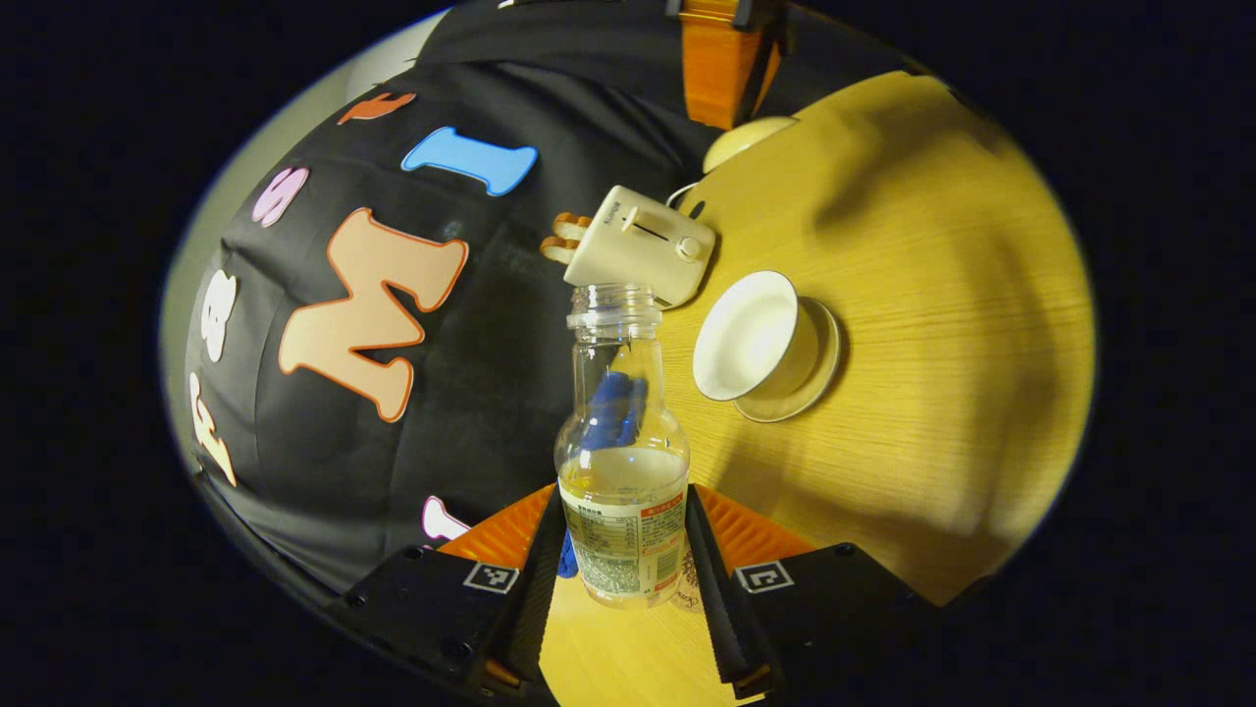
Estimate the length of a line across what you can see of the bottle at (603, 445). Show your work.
Physical size ≈ 5.0 cm
Edge pixels: (555, 445), (687, 445)
Apparent size = 687 - 555 = 132 px
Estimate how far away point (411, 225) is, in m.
0.417
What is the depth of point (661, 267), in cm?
33.7
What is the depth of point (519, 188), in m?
0.492
